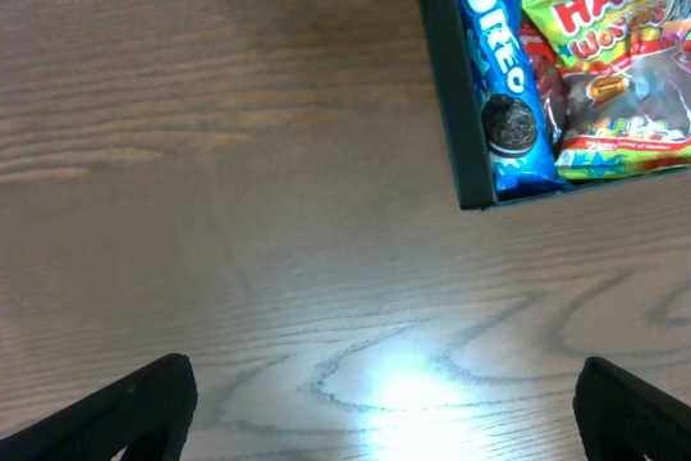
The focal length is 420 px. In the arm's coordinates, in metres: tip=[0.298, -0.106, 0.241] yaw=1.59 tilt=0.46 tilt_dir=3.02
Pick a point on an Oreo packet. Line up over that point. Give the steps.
Oreo packet: pixel (520, 146)
Going straight down, the gripper lands at: (359, 269)
Error right in the picture ≈ 0.100 m
Error up in the picture ≈ 0.088 m
Picture right, in the arm's axes = (cos(yaw), sin(yaw)) = (cos(1.59), sin(1.59)) = (-0.019, 1.000)
Picture up, in the arm's axes = (-sin(yaw), cos(yaw)) = (-1.000, -0.019)
Move = error right · picture right + error up · picture up = 0.100 · (-0.019, 1.000) + 0.088 · (-1.000, -0.019) = (-0.090, 0.098) m
New position = tip + move = (0.298, -0.106) + (-0.090, 0.098) = (0.208, -0.008) m
Length of the move = √((-0.090)² + 0.098²) = 0.133 m
Lined up to begin with (within 0.02 m)? 0.133 ≥ 0.02, so no
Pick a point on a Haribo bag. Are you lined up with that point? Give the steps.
Haribo bag: pixel (664, 114)
Going straight down, the gripper lands at: (359, 269)
Error right in the picture ≈ 0.188 m
Error up in the picture ≈ 0.107 m
Picture right, in the arm's axes = (cos(yaw), sin(yaw)) = (cos(1.59), sin(1.59)) = (-0.019, 1.000)
Picture up, in the arm's axes = (-sin(yaw), cos(yaw)) = (-1.000, -0.019)
Move = error right · picture right + error up · picture up = 0.188 · (-0.019, 1.000) + 0.107 · (-1.000, -0.019) = (-0.111, 0.186) m
New position = tip + move = (0.298, -0.106) + (-0.111, 0.186) = (0.187, 0.080) m
Length of the move = √((-0.111)² + 0.186²) = 0.217 m
Lined up (within 0.02 m)? 0.217 ≥ 0.02, so no
